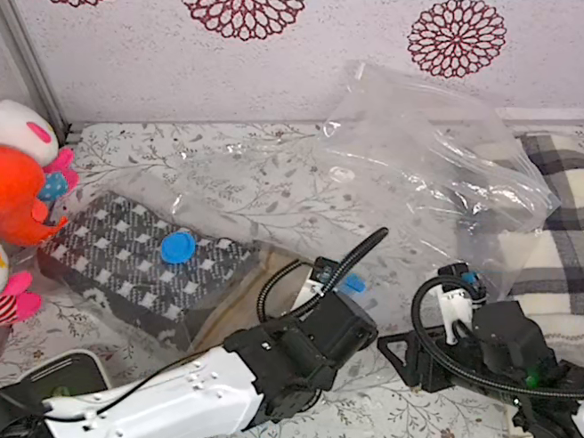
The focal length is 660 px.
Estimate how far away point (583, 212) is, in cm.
106.5
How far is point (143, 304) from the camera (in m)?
0.933
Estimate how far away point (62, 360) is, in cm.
86.7
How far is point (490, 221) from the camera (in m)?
1.047
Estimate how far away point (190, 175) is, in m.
1.164
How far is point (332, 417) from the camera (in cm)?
89.2
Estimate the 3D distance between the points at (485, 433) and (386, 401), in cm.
13.6
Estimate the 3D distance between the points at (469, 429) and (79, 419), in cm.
56.7
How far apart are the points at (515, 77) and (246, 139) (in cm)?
50.7
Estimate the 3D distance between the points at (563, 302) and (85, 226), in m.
0.725
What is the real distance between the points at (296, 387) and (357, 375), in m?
0.336
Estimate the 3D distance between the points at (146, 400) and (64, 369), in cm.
41.6
